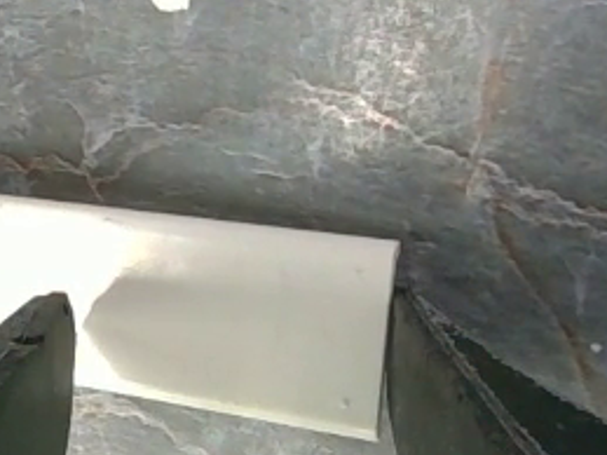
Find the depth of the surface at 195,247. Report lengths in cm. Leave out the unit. 15
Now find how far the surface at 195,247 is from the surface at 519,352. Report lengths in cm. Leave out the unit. 5
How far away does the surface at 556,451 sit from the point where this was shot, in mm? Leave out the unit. 88
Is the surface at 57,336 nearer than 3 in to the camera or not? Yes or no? No.
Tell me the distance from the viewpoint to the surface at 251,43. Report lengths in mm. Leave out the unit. 154
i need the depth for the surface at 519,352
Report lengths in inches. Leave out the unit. 6
